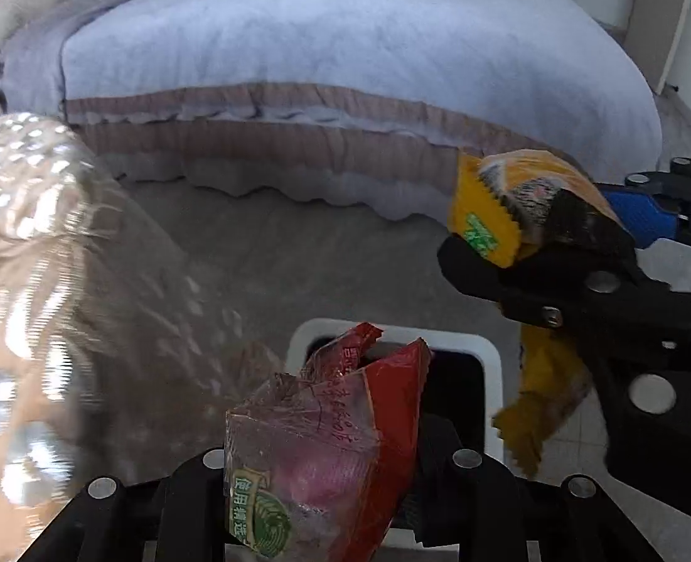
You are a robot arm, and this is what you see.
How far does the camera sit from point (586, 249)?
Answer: approx. 6.9 cm
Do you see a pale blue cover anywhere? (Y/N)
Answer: Y
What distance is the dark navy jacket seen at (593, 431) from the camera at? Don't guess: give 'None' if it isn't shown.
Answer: None
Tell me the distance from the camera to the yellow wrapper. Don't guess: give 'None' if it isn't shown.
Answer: approx. 7.3 cm
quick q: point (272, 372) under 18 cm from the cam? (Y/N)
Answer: N
